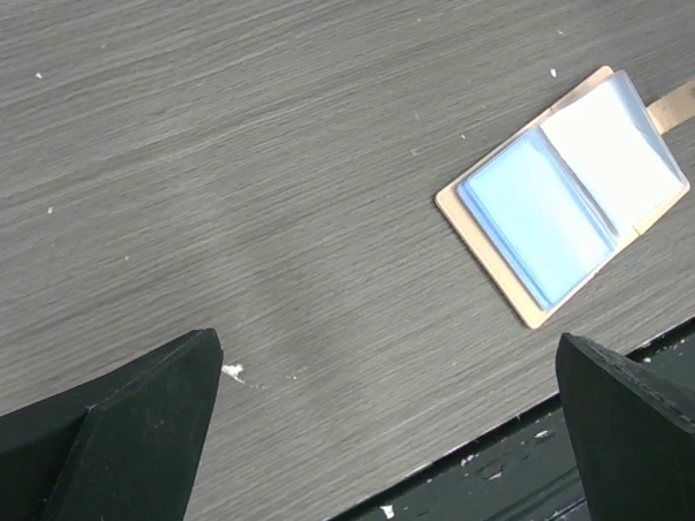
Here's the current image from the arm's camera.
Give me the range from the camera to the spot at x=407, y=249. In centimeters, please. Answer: roughly 34.8cm
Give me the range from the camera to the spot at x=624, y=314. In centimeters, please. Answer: roughly 36.9cm
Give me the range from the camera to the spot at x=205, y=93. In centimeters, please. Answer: roughly 33.8cm
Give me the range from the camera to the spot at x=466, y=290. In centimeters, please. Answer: roughly 35.3cm
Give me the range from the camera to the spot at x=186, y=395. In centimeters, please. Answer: roughly 12.9cm
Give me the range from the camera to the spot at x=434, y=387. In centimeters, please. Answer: roughly 34.4cm
